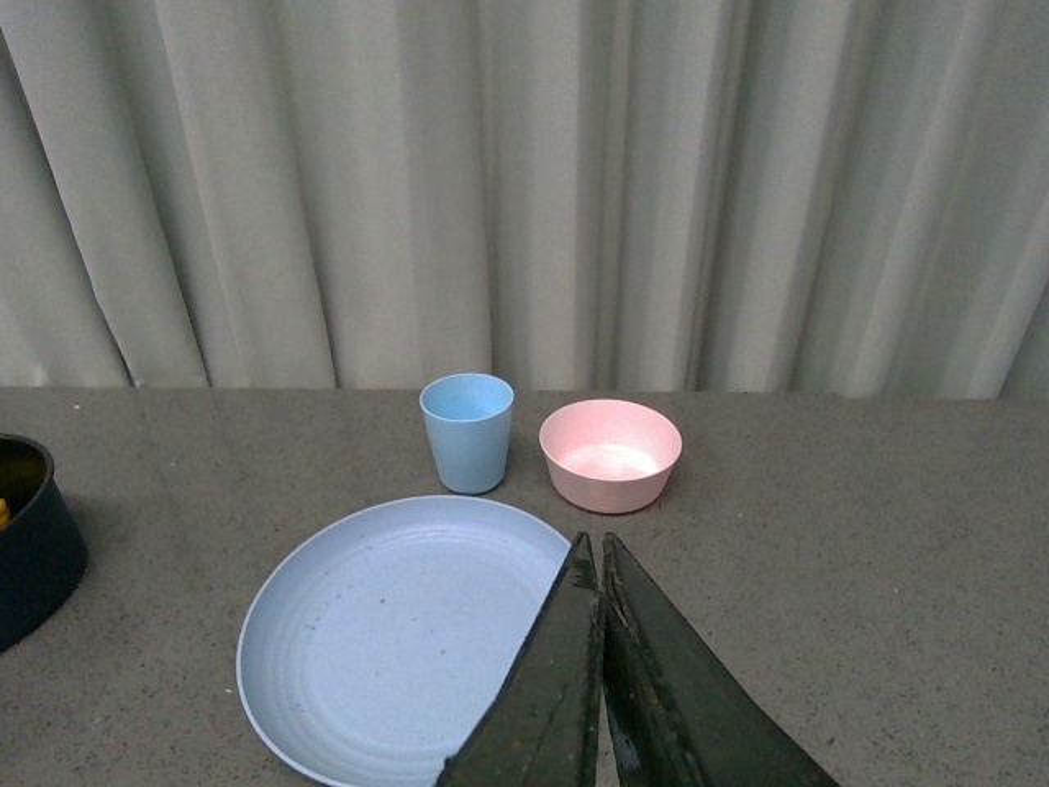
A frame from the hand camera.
Hey, how would you shift the bowl near 610,450 so it ends up where the cup near 467,405 is? Use the camera's left/right, up/down and forward/back.
A) left: 129 mm / down: 41 mm / back: 25 mm
B) left: 129 mm / up: 41 mm / back: 25 mm
C) right: 129 mm / up: 41 mm / back: 25 mm
D) right: 129 mm / down: 41 mm / back: 25 mm
-> B
Is the width of the bowl near 610,450 too great for fingers that open to 82 mm?
A) Yes
B) No
-> A
